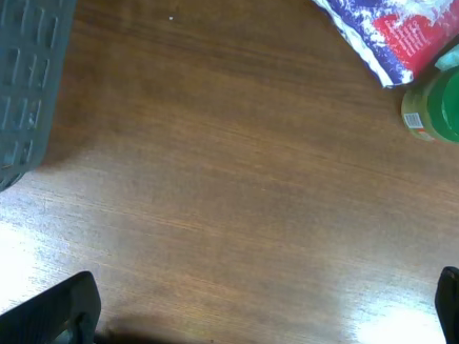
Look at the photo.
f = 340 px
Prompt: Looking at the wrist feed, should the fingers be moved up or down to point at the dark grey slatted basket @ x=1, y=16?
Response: up

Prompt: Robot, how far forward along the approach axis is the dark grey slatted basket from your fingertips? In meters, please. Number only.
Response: 0.179

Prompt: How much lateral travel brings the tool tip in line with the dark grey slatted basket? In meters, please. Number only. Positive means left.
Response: +0.182

